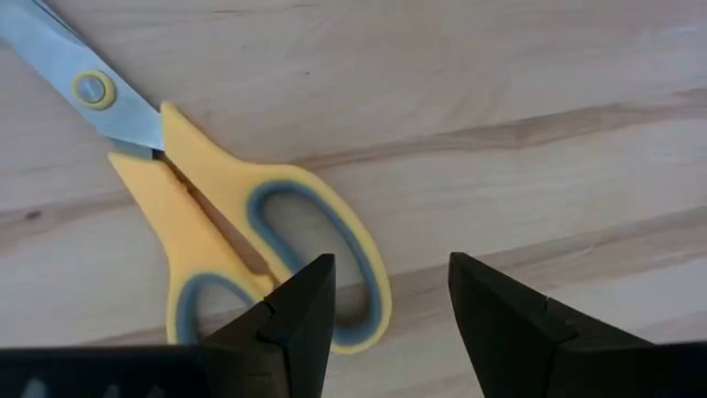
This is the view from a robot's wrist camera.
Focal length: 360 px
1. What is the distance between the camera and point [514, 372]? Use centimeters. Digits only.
7.0
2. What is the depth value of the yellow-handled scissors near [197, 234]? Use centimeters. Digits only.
11.2
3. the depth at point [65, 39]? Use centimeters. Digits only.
9.7
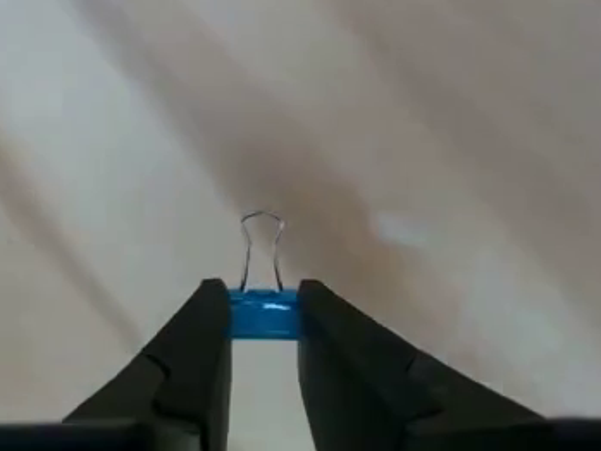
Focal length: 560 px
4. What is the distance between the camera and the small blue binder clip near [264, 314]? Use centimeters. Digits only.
10.2
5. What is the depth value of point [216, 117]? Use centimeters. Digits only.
12.8
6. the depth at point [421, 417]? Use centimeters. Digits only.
6.2
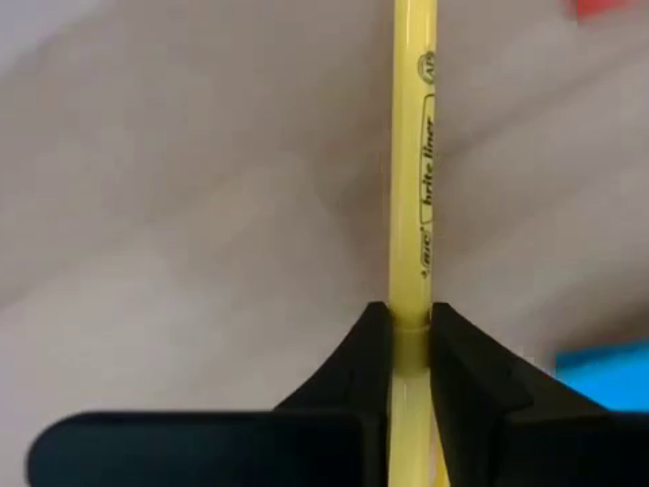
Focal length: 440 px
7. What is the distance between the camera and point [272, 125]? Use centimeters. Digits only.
10.4
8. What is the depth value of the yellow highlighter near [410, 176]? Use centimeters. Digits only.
9.2
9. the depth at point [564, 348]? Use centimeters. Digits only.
11.5
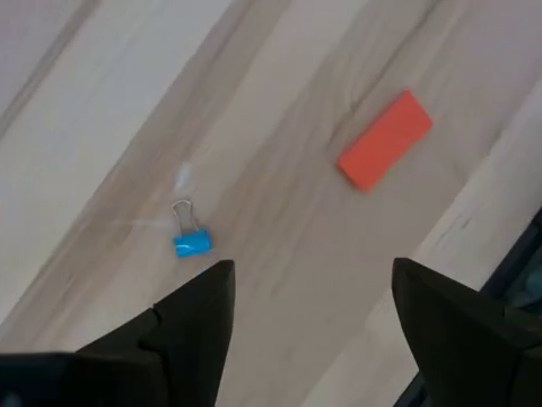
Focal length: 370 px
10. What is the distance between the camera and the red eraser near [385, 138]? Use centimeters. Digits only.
16.5
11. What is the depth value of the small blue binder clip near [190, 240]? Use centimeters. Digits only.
16.0
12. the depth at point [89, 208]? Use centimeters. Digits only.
15.7
